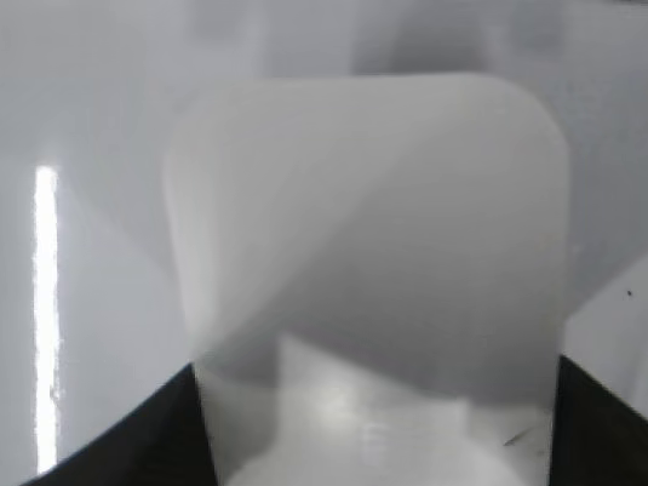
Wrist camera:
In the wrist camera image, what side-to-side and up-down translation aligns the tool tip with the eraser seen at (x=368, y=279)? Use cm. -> Left by 0.1 cm, up by 3.3 cm
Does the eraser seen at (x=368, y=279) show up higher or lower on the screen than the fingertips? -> Higher
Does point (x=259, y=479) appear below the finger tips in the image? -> Yes
